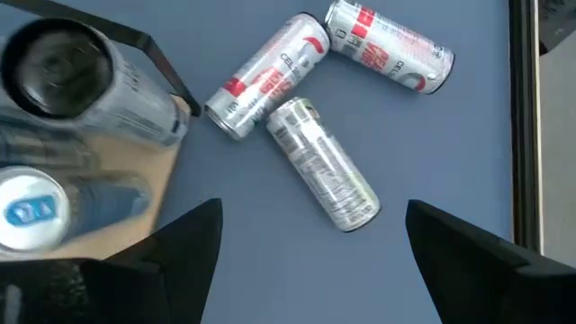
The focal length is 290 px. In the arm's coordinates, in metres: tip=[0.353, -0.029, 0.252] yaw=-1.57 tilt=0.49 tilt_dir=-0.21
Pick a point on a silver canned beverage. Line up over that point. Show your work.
Silver canned beverage: at (373, 40)
Where the gripper would land: (277, 200)
Error right in the image ≈ 0.100 m
Error up in the image ≈ 0.178 m
Image right, in the arm's axes = (cos(yaw), sin(yaw)) = (cos(-1.57), sin(-1.57)) = (0.001, -1.000)
Image up, in the arm's axes = (-sin(yaw), cos(yaw)) = (1.000, 0.001)
Move = error right · image right + error up · image up = 0.100 · (0.001, -1.000) + 0.178 · (1.000, 0.001) = (0.178, -0.100) m
New position = tip + move = (0.353, -0.029) + (0.178, -0.100) = (0.531, -0.129) m
Distance to move = √(0.178² + (-0.100)²) = 0.204 m
Lined up before moving (within 0.02 m)? 0.204 ≥ 0.02, so no
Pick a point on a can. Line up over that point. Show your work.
Can: at (250, 94)
Where the gripper would land: (277, 200)
Error right in the image ≈ -0.034 m
Error up in the image ≈ 0.109 m
Image right, in the arm's axes = (cos(yaw), sin(yaw)) = (cos(-1.57), sin(-1.57)) = (0.001, -1.000)
Image up, in the arm's axes = (-sin(yaw), cos(yaw)) = (1.000, 0.001)
Move = error right · image right + error up · image up = -0.034 · (0.001, -1.000) + 0.109 · (1.000, 0.001) = (0.109, 0.034) m
New position = tip + move = (0.353, -0.029) + (0.109, 0.034) = (0.462, 0.005) m
Distance to move = √(0.109² + 0.034²) = 0.114 m
Lined up before moving (within 0.02 m)? 0.114 ≥ 0.02, so no
